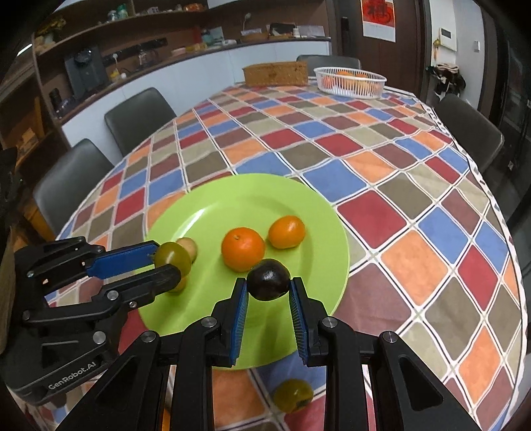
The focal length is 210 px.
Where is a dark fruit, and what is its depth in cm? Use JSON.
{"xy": [268, 278], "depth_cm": 11.0}
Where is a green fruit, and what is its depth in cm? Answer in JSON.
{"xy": [172, 253], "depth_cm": 12.8}
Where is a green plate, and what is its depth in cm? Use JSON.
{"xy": [251, 201], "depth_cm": 23.9}
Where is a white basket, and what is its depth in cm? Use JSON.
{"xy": [367, 86], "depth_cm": 48.2}
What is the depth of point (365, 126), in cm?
36.4
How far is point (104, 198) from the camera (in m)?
0.335
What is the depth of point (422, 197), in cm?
22.3
